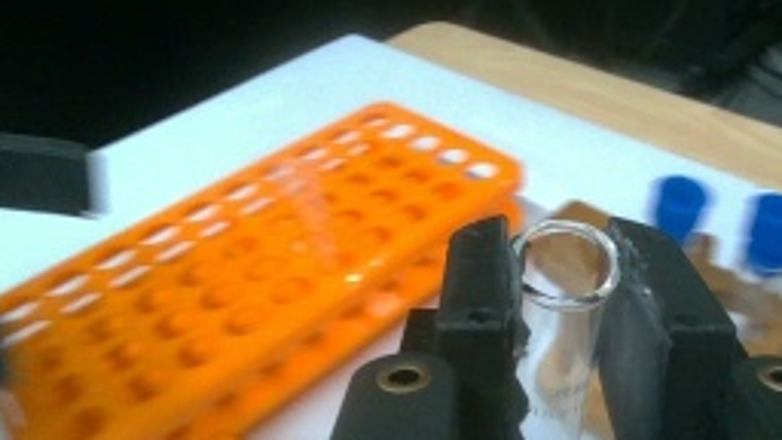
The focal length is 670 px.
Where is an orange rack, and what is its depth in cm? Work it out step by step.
Pixel: (175, 331)
Endpoints: (11, 433), (518, 171)
Apparent size = √((518 - 11)² + (433 - 171)²) = 571 px
Real size ≈ 23.6 cm
Depth = focal length · real size / apparent size = 670 · 23.6 / 571 = 27.7 cm
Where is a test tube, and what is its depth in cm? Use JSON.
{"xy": [560, 352], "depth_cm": 8.7}
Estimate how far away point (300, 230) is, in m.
0.32
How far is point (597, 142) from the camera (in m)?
0.44
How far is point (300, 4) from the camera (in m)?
1.28
